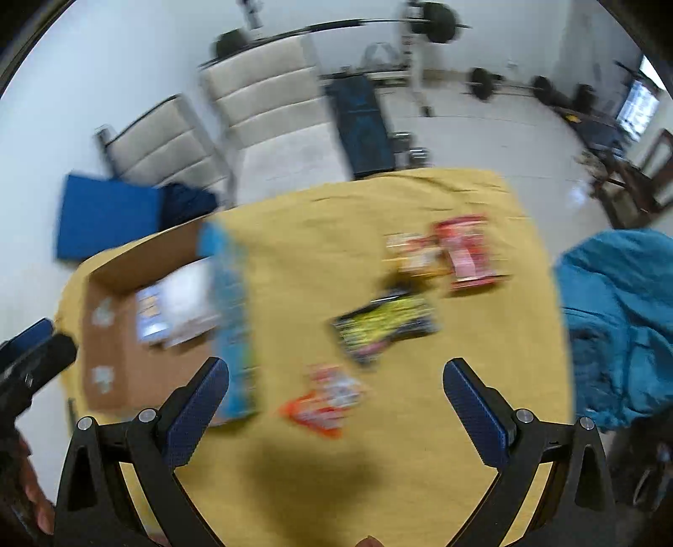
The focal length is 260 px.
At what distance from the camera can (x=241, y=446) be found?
300 millimetres

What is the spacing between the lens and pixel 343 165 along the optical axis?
2.601 ft

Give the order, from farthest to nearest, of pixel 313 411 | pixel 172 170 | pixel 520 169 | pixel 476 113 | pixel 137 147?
pixel 476 113, pixel 520 169, pixel 172 170, pixel 137 147, pixel 313 411

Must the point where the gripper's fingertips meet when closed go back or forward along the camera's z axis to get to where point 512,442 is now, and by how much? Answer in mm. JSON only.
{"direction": "back", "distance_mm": 76}

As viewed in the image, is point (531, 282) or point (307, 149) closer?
point (531, 282)

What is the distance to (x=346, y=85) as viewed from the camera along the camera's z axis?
1318 millimetres

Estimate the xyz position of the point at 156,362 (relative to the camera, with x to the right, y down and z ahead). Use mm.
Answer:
(-309, 134, 358)

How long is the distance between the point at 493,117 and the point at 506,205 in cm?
173.5

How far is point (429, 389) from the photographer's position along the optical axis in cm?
28.8

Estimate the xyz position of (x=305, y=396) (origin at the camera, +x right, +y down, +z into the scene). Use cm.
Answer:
(-3.6, 13.7, 29.8)

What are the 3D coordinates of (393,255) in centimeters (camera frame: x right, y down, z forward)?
(7.4, -3.7, 32.0)

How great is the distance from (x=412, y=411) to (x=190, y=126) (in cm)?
98.9

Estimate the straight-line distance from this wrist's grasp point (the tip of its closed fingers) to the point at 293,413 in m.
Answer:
0.193

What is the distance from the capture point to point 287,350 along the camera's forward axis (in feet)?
1.105

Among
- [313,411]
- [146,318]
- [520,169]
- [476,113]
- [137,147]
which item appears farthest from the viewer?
[476,113]

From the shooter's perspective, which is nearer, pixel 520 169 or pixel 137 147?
pixel 137 147

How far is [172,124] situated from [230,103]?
9.29 inches

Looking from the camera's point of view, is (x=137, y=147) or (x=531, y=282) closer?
(x=531, y=282)

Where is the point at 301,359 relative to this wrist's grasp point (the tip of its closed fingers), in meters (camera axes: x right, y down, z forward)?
(-0.044, 0.062, 0.201)

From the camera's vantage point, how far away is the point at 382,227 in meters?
0.367

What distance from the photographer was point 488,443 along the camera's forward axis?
0.062 m

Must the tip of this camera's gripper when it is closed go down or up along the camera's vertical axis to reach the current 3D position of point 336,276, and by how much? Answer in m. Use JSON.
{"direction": "up", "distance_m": 0.049}

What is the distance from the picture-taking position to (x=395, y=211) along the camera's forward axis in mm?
370

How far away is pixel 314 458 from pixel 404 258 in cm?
28.3

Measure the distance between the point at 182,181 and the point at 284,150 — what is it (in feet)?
1.415

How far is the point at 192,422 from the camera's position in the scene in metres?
0.071

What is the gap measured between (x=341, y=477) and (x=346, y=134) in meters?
1.429
